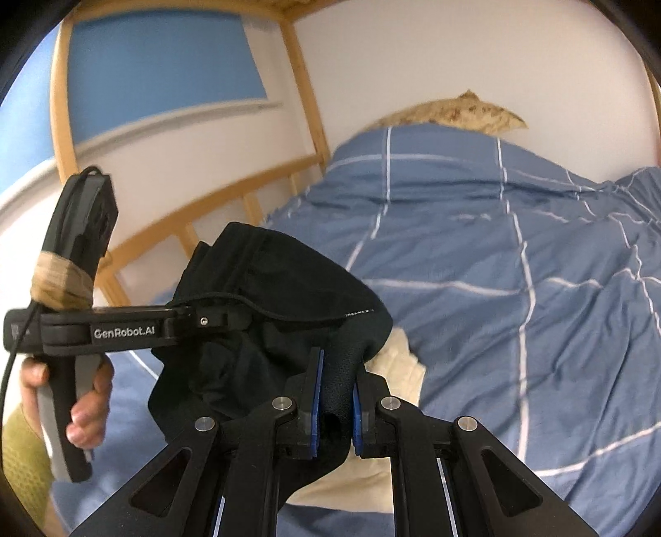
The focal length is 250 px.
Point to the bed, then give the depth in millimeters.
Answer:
(516,248), 364 millimeters

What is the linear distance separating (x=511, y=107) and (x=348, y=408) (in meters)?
1.186

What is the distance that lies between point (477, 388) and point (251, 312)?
0.234m

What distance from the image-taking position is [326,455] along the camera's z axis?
0.293ft

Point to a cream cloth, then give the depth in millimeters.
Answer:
(396, 363), 200 millimeters

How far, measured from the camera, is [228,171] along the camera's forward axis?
846 mm

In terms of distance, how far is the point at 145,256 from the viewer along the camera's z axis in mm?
576

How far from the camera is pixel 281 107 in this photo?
1019mm

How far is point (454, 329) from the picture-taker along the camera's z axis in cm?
29.4

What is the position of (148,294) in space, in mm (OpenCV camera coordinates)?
(-539, 29, 595)

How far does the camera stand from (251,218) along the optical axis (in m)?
0.860

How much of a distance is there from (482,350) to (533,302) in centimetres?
11.7

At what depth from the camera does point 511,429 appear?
0.554ft

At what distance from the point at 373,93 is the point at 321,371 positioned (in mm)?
1241

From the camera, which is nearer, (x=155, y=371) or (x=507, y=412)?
(x=507, y=412)

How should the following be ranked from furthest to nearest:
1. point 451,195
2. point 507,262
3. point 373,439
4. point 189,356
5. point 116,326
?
point 451,195 > point 507,262 > point 189,356 > point 116,326 > point 373,439

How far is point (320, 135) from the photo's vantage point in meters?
1.146

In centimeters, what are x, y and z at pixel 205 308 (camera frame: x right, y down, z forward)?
(-8.7, 1.6, 15.5)

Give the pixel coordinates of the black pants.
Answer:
[264, 305]

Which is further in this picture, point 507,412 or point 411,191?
point 411,191
